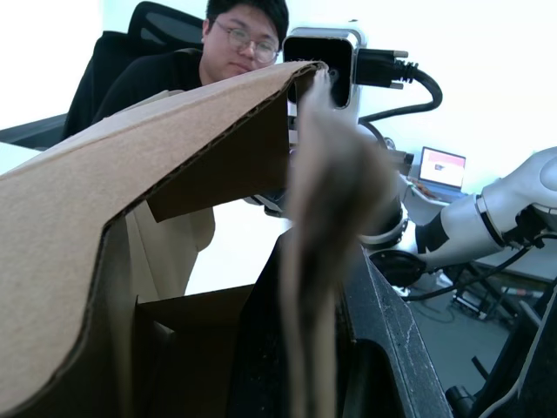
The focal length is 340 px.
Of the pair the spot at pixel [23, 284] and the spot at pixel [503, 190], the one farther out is the spot at pixel [503, 190].
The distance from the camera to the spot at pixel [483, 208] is 0.342 meters.
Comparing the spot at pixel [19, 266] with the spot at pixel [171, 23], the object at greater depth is the spot at pixel [171, 23].
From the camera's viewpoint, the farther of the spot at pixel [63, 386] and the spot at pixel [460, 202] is the spot at pixel [460, 202].
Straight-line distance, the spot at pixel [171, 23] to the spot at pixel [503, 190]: 0.911 meters.
